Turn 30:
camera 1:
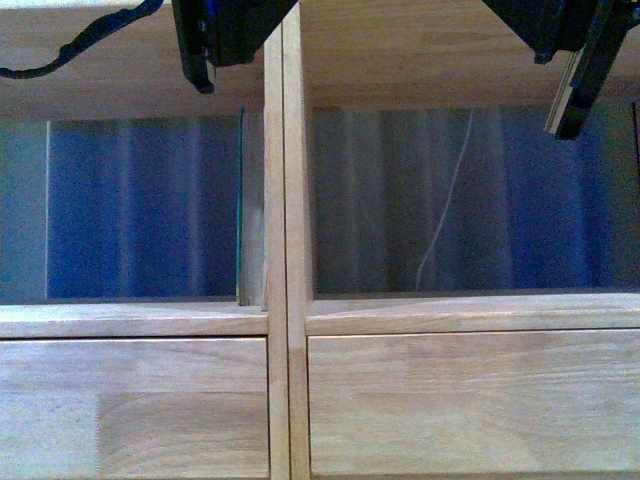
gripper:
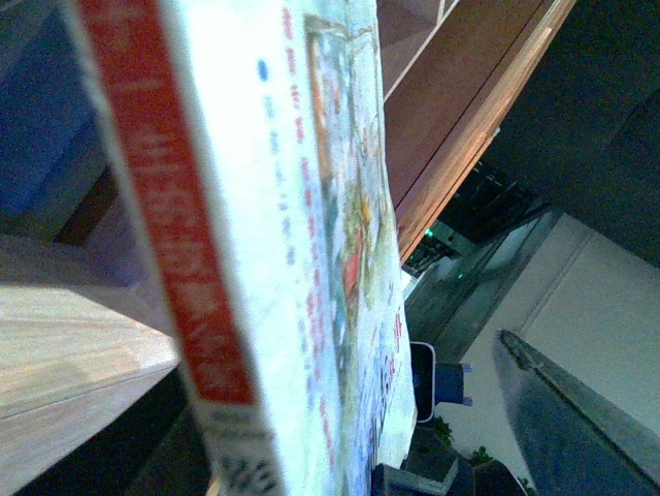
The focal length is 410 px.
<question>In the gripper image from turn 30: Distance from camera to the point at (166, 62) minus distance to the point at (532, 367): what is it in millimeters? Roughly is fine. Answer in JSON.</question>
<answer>{"value_mm": -37}</answer>
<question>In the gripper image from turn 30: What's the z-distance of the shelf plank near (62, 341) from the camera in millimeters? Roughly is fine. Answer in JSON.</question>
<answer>{"value_mm": 437}</answer>
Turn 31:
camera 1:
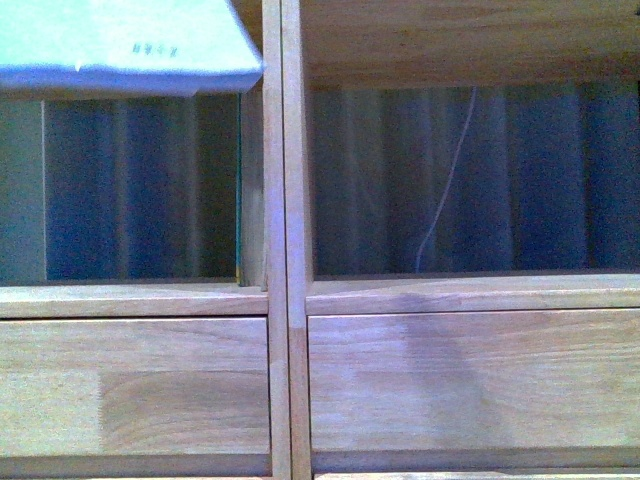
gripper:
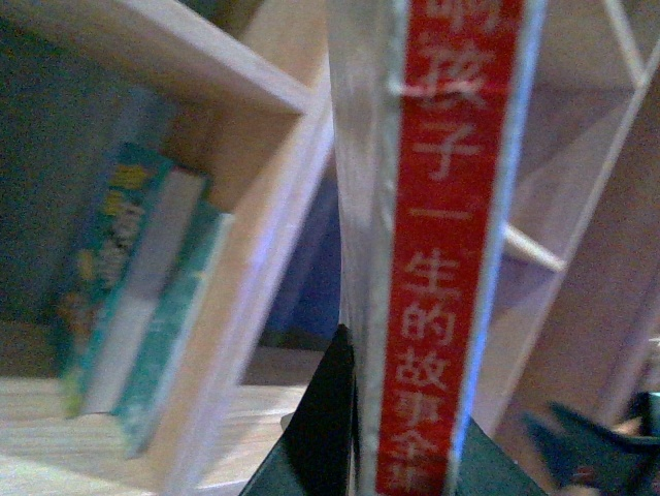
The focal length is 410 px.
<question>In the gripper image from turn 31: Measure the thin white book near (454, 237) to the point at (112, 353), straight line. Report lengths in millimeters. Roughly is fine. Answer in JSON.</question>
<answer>{"value_mm": 392}</answer>
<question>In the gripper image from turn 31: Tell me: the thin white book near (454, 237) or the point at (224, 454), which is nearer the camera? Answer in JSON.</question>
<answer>{"value": "thin white book near (454, 237)"}</answer>
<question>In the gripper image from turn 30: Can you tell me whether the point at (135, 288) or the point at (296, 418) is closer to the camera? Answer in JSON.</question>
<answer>{"value": "point at (296, 418)"}</answer>
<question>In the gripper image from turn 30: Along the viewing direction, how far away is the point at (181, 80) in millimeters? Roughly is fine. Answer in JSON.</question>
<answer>{"value_mm": 50}</answer>
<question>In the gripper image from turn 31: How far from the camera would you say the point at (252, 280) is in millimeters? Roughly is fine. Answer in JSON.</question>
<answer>{"value_mm": 321}</answer>
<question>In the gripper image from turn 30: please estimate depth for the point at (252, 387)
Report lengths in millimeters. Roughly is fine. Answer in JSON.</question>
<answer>{"value_mm": 62}</answer>
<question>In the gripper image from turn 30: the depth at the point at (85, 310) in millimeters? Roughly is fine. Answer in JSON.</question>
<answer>{"value_mm": 523}</answer>
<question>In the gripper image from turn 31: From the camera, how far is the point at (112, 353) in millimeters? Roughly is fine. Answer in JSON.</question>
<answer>{"value_mm": 368}</answer>
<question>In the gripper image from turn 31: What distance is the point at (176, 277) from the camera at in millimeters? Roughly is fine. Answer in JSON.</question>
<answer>{"value_mm": 361}</answer>
